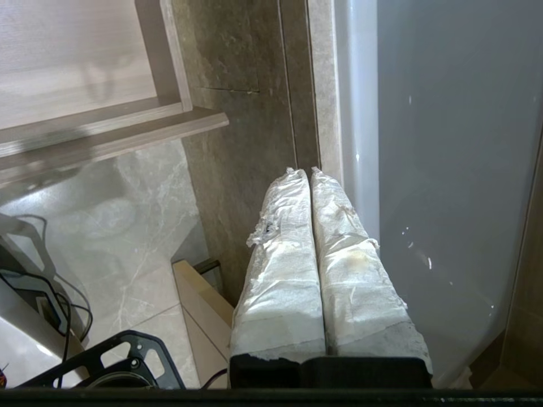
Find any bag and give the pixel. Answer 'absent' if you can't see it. absent
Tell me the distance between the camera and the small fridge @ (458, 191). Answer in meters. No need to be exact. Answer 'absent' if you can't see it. absent
